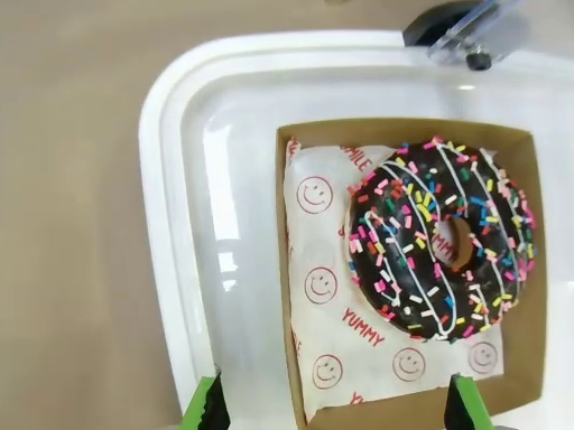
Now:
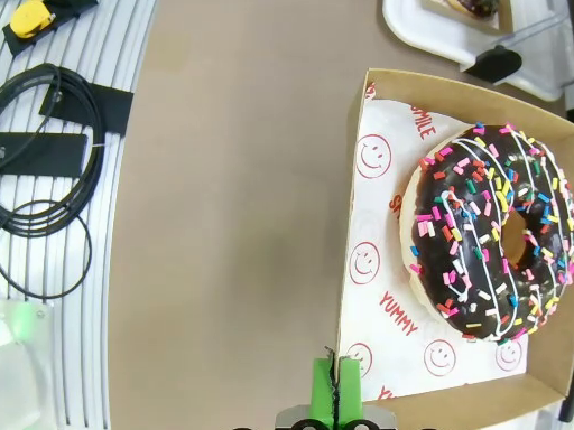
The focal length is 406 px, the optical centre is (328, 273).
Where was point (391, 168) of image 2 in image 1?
moved
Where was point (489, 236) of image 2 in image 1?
moved
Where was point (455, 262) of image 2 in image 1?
moved
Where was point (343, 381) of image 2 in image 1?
moved
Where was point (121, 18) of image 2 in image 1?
out of view
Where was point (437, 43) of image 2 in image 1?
out of view
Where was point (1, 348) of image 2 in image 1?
out of view
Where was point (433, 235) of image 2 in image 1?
moved
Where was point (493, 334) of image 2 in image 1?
moved
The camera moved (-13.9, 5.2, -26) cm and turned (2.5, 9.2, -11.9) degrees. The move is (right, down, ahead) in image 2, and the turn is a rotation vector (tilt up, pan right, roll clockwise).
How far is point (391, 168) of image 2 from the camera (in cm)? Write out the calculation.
In image 1: it moved, so can't triangulate
Depth by eye ≈ 19.0 cm
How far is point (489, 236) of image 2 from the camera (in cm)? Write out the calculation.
In image 1: it moved, so can't triangulate
Depth by eye ≈ 16.5 cm
